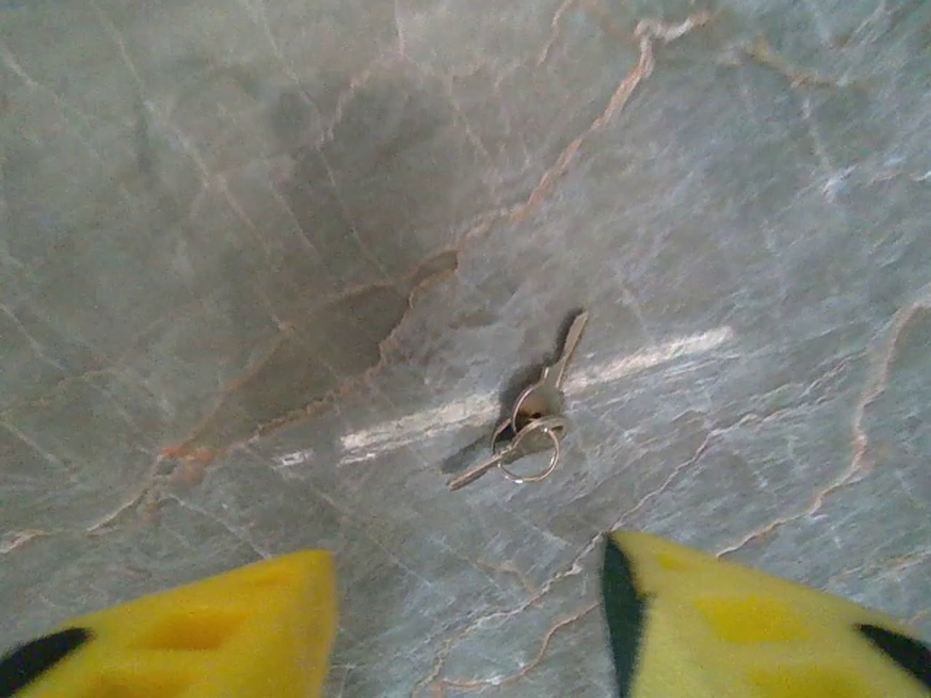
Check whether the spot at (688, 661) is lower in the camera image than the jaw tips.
yes
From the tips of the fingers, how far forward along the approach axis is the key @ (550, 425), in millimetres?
approx. 42 millimetres
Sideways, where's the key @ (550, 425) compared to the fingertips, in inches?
right by 0.8 inches
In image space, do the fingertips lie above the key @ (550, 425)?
no
